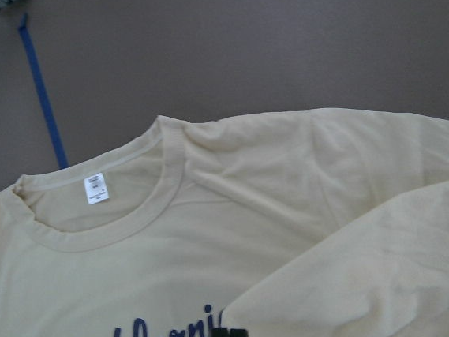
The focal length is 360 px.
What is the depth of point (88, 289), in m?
0.331
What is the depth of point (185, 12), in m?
0.341
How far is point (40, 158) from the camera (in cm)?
36.5
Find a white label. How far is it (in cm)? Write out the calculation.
Location: (95, 187)
Endpoints: (92, 176), (99, 201)
Apparent size = sqrt((99 - 92)**2 + (201 - 176)**2) = 26 px
True size ~ 2.5 cm
Distance = focal length * true size / apparent size = 360 * 2.5 / 26 = 34.6 cm
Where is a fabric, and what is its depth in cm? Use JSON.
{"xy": [295, 226], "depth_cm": 28.2}
